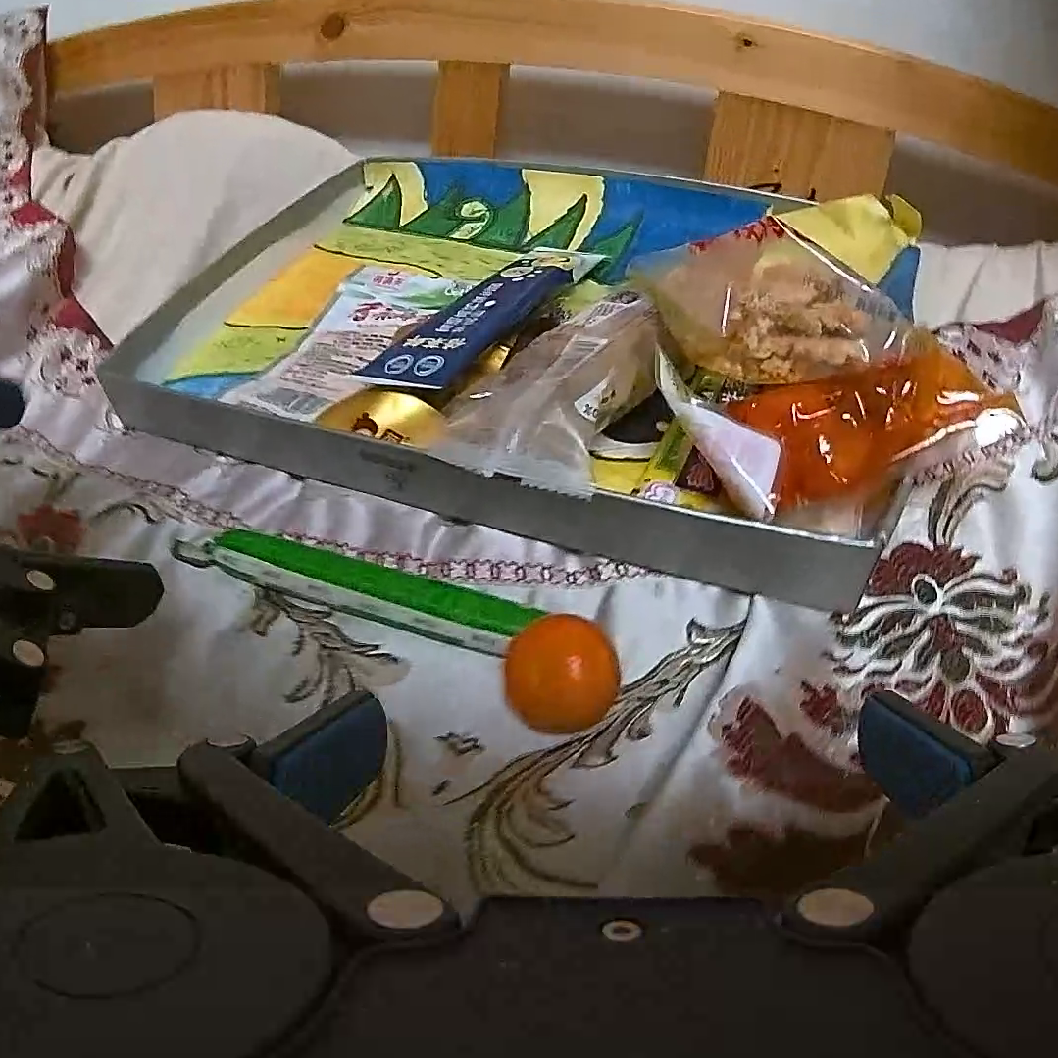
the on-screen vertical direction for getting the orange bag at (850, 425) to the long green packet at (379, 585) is down
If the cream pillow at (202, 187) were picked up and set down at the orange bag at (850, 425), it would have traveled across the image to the right.
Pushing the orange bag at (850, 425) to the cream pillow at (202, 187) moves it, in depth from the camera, farther
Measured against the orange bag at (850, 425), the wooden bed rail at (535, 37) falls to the left in the image.
